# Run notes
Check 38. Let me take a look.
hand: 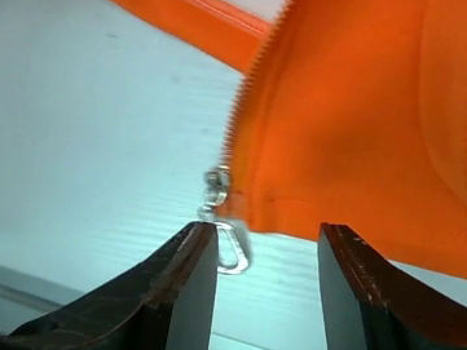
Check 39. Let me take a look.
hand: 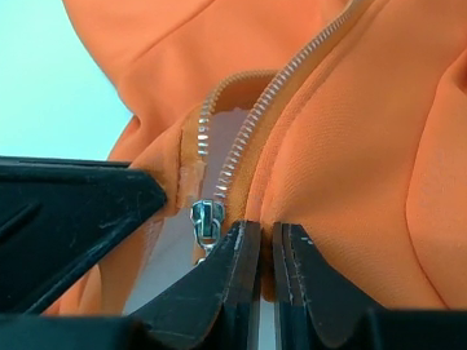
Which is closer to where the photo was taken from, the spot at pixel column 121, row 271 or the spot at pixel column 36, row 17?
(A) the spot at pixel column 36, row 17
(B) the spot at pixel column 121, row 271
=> (B) the spot at pixel column 121, row 271
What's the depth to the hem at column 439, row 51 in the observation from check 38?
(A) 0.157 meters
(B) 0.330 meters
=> (A) 0.157 meters
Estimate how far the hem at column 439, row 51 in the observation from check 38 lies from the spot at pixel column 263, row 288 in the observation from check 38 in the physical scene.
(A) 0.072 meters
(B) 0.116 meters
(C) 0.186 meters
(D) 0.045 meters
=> (B) 0.116 meters
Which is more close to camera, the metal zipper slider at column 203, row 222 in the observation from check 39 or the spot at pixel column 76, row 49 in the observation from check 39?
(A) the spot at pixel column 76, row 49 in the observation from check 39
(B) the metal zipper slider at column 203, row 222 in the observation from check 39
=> (B) the metal zipper slider at column 203, row 222 in the observation from check 39
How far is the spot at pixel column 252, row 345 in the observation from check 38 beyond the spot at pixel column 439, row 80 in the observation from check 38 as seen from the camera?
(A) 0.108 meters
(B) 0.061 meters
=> (B) 0.061 meters
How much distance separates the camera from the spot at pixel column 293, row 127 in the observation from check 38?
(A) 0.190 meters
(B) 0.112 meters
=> (A) 0.190 meters
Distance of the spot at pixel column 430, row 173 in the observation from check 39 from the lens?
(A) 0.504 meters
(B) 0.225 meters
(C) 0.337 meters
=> (B) 0.225 meters
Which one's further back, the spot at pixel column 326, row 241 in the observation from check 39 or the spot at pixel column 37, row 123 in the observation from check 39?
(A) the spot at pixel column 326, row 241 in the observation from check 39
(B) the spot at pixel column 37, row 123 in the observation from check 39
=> (B) the spot at pixel column 37, row 123 in the observation from check 39
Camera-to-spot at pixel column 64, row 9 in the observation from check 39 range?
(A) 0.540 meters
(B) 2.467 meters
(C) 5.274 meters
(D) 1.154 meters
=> (A) 0.540 meters
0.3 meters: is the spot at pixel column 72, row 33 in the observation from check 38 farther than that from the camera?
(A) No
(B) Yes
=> (A) No
